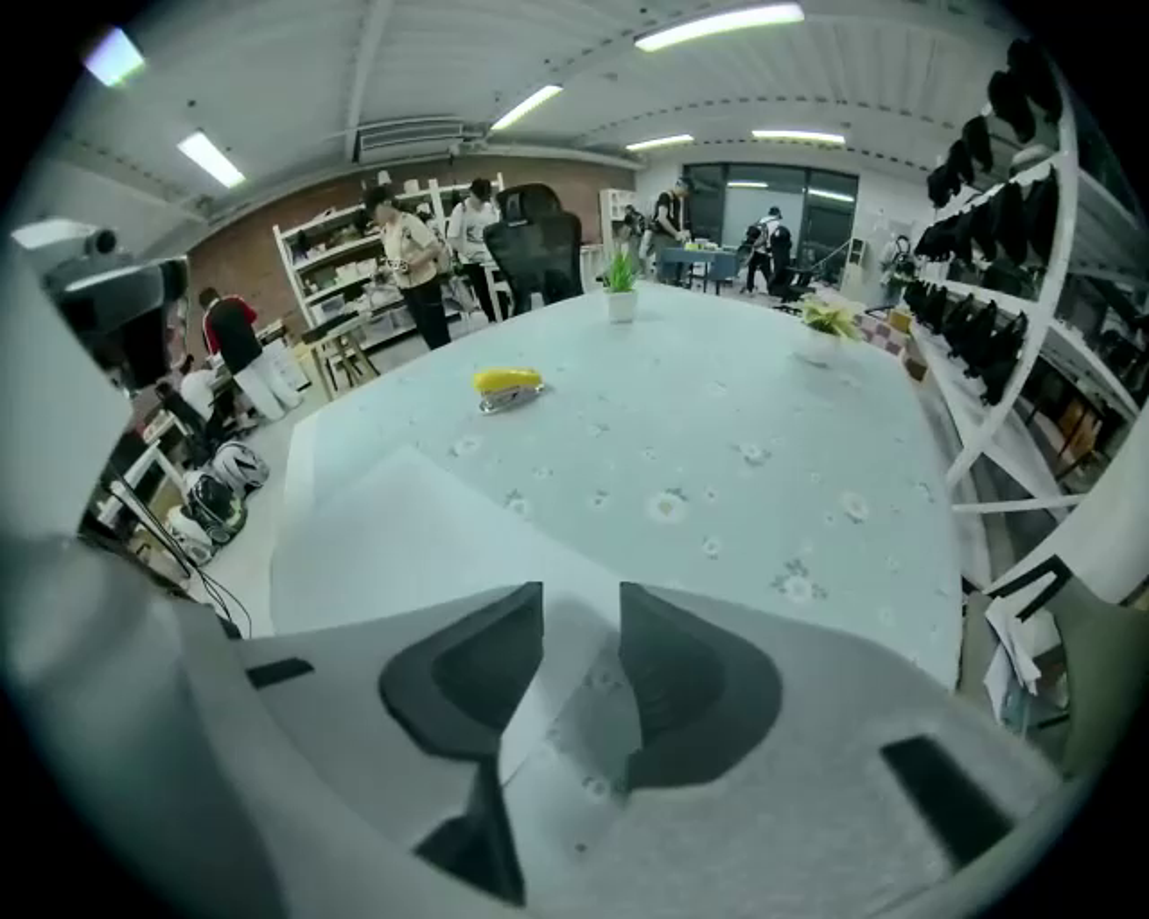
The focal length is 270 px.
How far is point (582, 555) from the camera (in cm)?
13.2
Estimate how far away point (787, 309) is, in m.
2.639
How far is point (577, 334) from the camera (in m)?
0.367
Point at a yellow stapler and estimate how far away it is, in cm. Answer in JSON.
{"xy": [505, 388], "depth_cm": 23.0}
